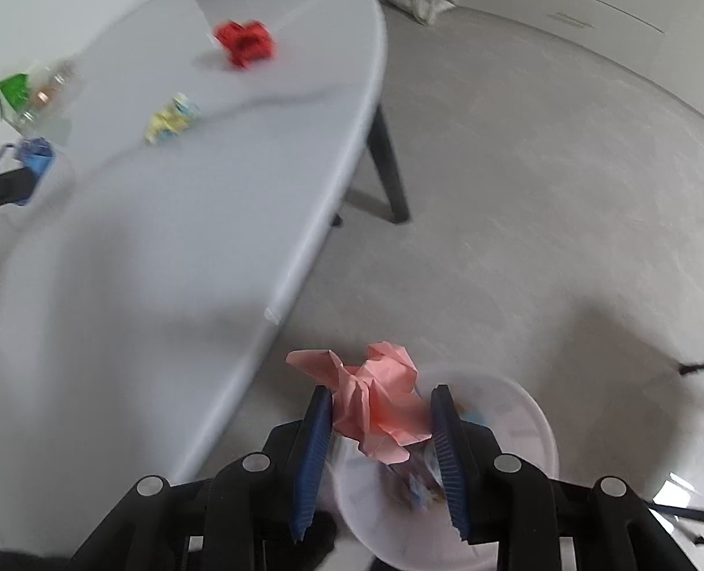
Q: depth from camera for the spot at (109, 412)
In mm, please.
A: Around 206 mm.
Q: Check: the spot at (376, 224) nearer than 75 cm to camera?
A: nope
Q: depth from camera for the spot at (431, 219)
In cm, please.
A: The spot at (431, 219) sits about 104.3 cm away.
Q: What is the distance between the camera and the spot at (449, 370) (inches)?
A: That's 15.7 in.
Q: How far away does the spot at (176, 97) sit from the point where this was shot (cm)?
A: I'd say 27.6 cm.
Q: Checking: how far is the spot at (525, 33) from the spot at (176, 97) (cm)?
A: That's roughly 181.8 cm.
